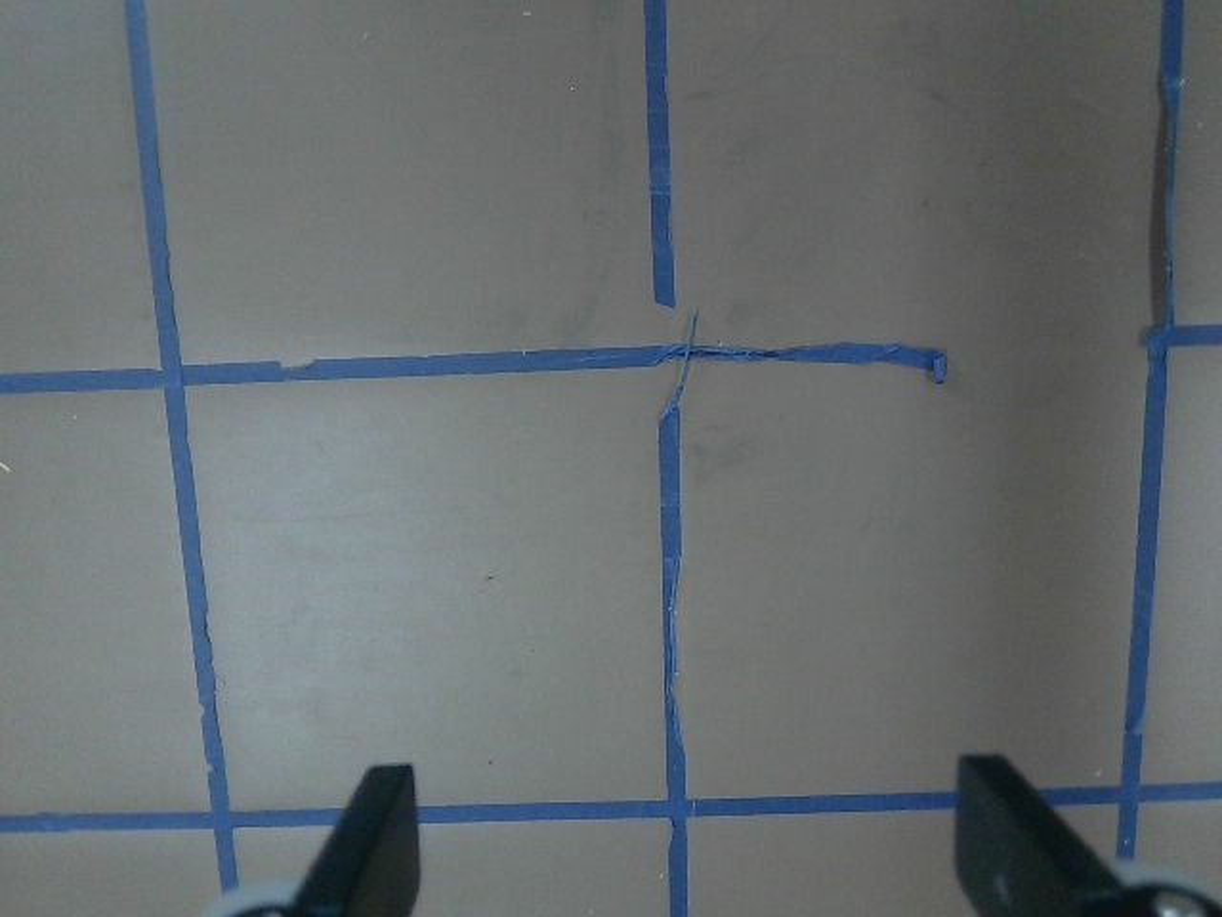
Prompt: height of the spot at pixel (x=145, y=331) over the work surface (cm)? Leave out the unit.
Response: 0.0

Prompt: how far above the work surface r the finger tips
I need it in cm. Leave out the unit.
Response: 28.6

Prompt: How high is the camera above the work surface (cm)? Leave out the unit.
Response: 43.5

